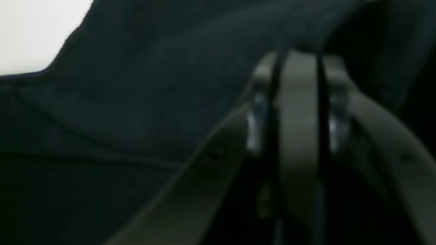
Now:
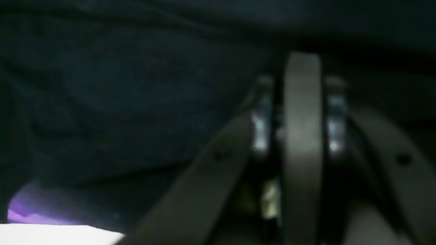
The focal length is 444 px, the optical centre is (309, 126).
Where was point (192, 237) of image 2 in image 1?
on the gripper
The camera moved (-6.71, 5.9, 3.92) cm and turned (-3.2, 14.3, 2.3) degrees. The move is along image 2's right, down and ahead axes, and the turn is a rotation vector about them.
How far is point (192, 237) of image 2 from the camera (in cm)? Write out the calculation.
Same point in image 1: it moves with the camera, so can't triangulate
Depth ~ 6.6 cm
